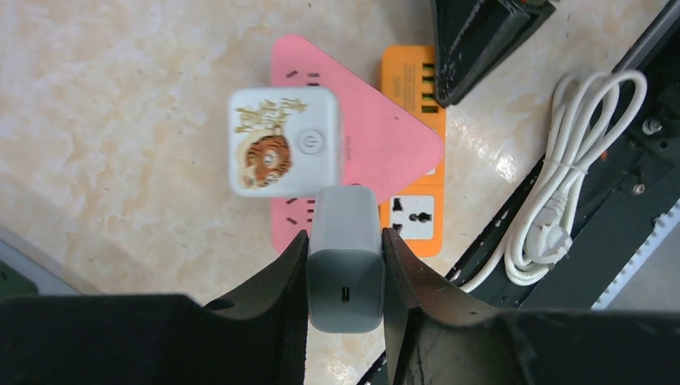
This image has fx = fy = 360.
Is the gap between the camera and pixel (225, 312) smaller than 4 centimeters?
no

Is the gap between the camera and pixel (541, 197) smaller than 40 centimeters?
yes

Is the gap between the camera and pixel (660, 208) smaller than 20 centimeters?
no

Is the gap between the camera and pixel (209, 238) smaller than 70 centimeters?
yes

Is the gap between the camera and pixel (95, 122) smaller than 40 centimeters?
yes

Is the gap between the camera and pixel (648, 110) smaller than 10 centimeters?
no

